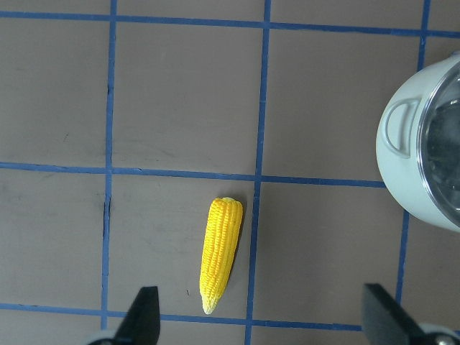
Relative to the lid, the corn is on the left in the image.
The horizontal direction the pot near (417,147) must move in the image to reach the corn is left.
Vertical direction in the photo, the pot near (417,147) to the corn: down.
